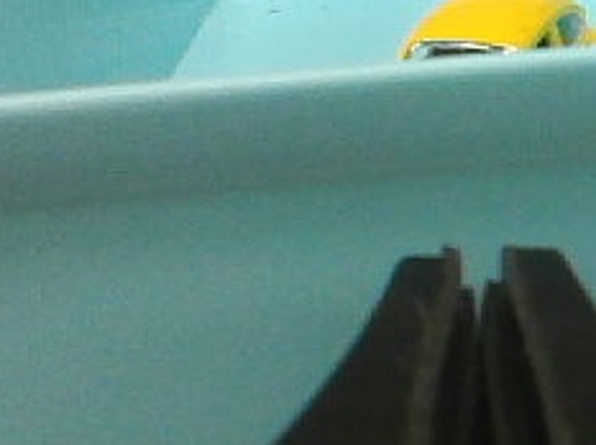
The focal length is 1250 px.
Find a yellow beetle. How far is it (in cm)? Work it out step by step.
Location: (502, 16)
Edges: (415, 26), (584, 12)
Span in pixels = √((584 - 415)² + (26 - 12)²) = 170 px
Physical span ≈ 4.5 cm
Distance = focal length × physical span / span in pixels = 1250 × 4.5 / 170 = 33.1 cm
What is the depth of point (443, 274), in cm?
11.2
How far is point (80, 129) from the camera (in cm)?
13.9
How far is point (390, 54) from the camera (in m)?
0.387
